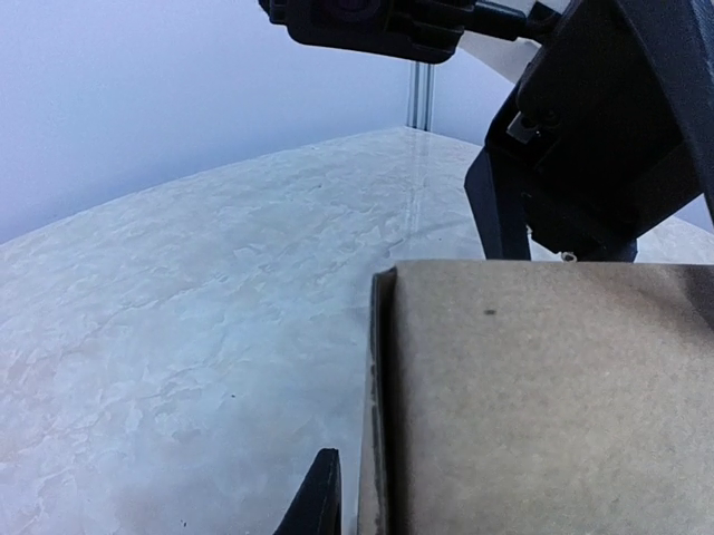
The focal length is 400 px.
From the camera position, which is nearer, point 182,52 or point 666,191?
point 666,191

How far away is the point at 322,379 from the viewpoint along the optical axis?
17.1 centimetres

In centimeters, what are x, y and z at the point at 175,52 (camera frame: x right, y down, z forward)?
(-19.6, -23.2, 34.8)

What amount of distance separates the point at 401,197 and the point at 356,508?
0.28 m

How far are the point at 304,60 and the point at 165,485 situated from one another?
494 millimetres

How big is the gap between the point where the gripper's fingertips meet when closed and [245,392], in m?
0.08

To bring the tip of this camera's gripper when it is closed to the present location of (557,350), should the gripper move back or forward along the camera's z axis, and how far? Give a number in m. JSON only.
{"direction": "back", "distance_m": 0.038}

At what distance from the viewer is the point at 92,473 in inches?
4.63

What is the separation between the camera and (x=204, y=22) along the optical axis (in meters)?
0.35

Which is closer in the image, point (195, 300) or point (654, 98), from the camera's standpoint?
point (654, 98)

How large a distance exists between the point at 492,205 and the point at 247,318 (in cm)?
14.5

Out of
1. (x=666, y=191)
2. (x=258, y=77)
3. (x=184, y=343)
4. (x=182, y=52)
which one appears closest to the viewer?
(x=666, y=191)

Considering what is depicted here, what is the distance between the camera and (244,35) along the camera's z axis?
393 mm

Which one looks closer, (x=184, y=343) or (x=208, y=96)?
(x=184, y=343)

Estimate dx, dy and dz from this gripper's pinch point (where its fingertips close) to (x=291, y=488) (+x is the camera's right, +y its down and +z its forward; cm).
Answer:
(-2.5, 2.8, 3.1)

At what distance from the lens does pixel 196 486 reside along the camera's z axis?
0.12 m

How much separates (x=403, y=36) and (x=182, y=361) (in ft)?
0.55

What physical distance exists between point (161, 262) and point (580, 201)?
9.91 inches

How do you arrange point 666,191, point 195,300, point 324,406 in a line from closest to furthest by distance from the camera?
point 666,191, point 324,406, point 195,300

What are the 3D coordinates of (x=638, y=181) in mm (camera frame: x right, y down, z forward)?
(88, -27, 100)

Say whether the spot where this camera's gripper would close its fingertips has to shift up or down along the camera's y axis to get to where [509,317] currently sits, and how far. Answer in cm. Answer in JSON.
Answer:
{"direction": "up", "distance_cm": 4.3}

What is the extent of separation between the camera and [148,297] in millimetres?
219

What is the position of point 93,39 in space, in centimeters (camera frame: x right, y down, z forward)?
(-26.1, -22.5, 28.0)

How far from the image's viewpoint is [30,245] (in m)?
0.27

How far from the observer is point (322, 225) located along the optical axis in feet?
0.98

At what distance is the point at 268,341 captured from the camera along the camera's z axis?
191mm
